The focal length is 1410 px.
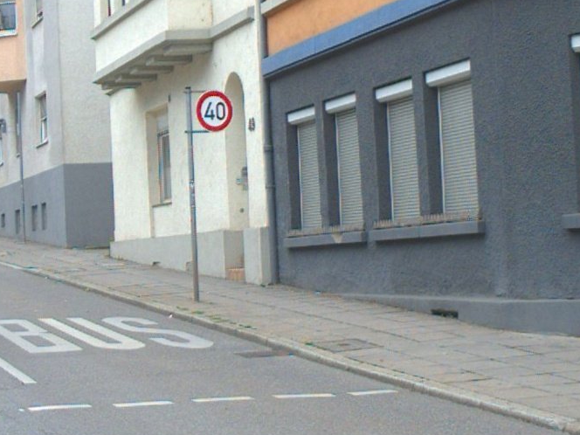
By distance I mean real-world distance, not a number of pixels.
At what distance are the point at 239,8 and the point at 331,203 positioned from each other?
177 inches

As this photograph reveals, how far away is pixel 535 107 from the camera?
15.2 m

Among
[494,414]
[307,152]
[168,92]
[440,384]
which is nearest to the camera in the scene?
[494,414]

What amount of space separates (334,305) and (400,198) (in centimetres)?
159

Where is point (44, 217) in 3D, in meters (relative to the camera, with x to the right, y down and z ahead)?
(-6.92, 0.00, 39.48)

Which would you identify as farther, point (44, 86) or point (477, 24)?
point (44, 86)

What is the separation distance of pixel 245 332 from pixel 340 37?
4.73 meters

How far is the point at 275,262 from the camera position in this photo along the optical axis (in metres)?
22.4

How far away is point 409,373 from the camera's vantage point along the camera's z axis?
12874 millimetres

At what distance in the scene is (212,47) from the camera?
24.7 m

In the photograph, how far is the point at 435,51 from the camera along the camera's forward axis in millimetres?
17038

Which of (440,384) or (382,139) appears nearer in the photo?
(440,384)

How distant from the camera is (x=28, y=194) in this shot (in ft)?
135

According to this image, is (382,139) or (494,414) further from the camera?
(382,139)

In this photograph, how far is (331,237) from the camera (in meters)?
20.3

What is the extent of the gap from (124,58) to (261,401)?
55.5 ft

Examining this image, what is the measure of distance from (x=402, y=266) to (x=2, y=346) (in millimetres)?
5402

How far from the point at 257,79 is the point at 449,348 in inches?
367

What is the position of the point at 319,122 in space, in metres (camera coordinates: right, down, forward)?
(0.43, -1.35, 21.01)

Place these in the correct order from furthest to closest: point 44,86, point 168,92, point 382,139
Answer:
1. point 44,86
2. point 168,92
3. point 382,139

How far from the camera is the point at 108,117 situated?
3684cm

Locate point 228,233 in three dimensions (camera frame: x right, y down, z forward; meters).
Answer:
(-1.05, 0.27, 24.19)

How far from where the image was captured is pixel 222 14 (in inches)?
954
